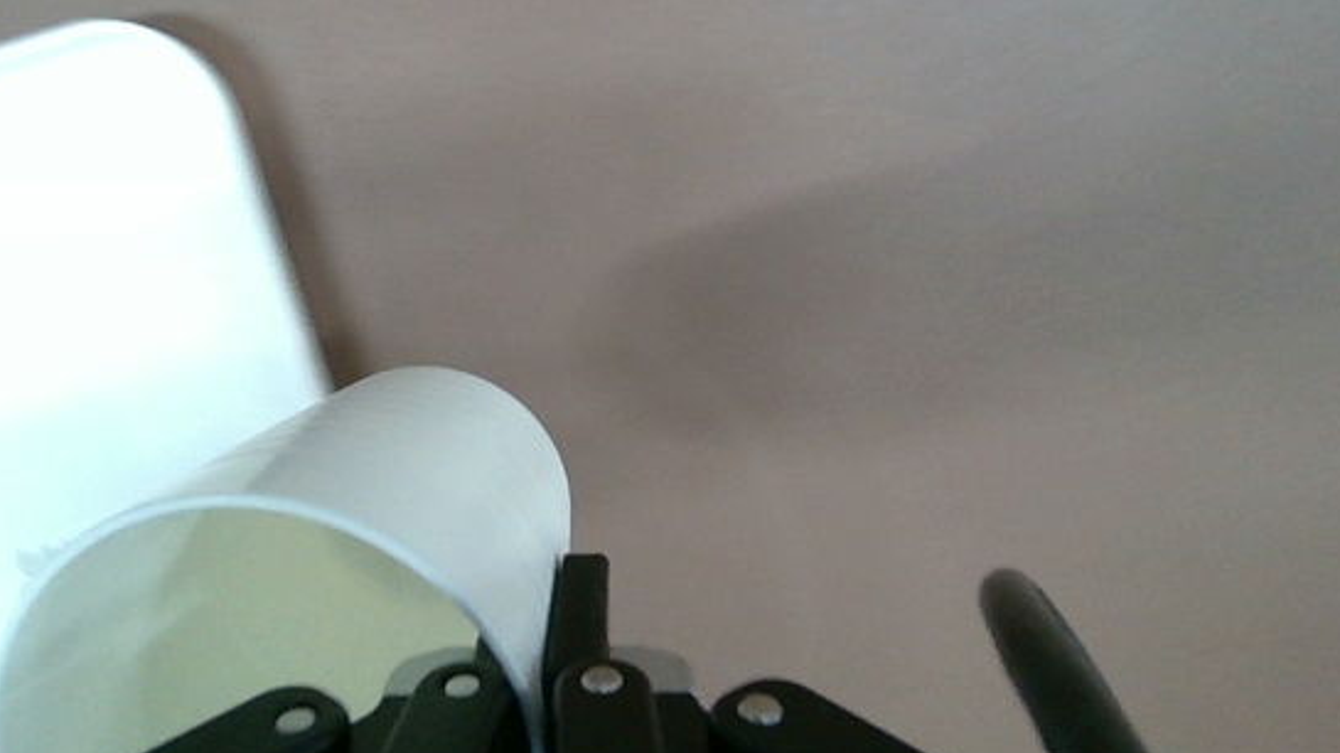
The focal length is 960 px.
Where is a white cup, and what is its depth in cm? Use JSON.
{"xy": [389, 530], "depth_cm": 11.3}
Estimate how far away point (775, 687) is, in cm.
11.2
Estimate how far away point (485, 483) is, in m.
0.14
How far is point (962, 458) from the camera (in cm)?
27.6
